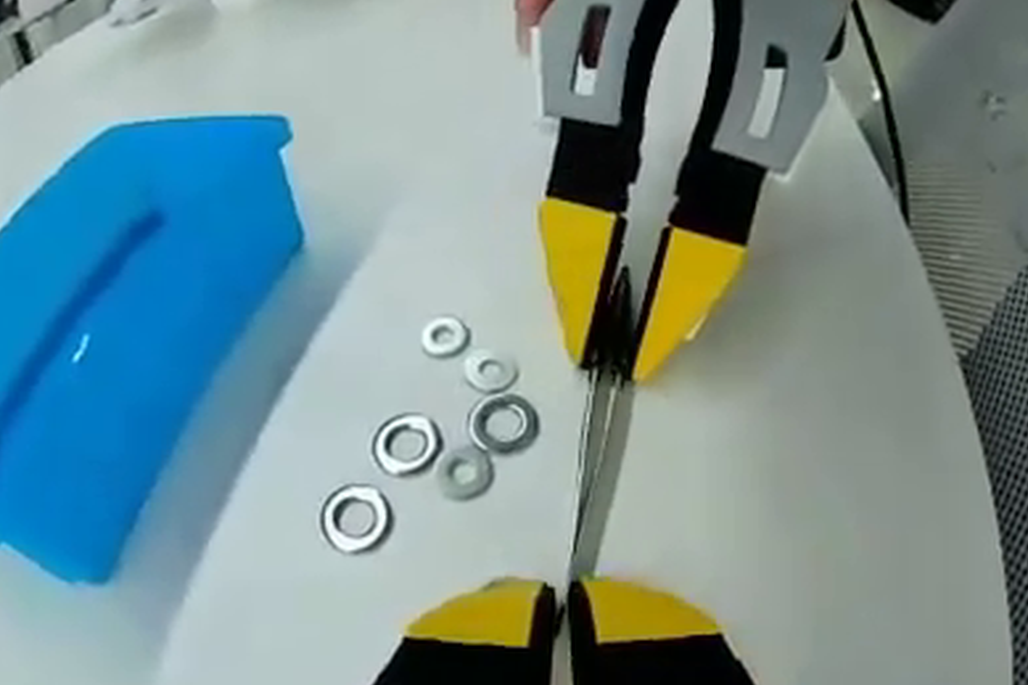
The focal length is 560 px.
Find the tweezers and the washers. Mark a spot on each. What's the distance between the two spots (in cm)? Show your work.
Tweezers: at (587, 472), depth ≈ 14.5 cm
Washers: at (429, 448), depth ≈ 14.7 cm
Difference in the image plane ≈ 4.3 cm
Depth difference = 14.7 − 14.5 = 0.2 cm
Distance = √(difference in the image plane² + depth difference²) = √(4.3² + 0.2²) = 4.3 cm
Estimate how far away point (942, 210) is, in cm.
24.1
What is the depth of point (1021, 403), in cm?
16.7
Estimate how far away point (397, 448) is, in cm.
14.8
